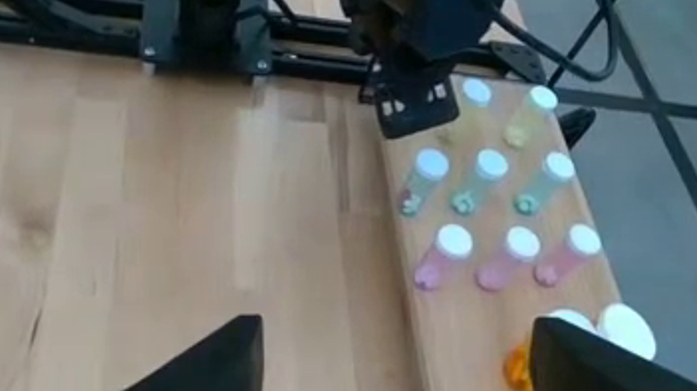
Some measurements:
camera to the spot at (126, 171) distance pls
557 millimeters
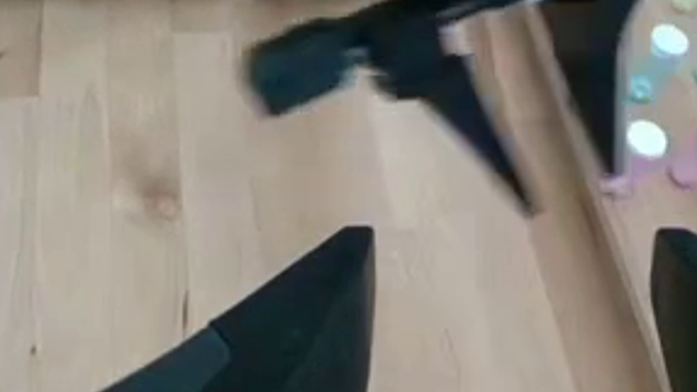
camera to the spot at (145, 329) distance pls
515 millimeters
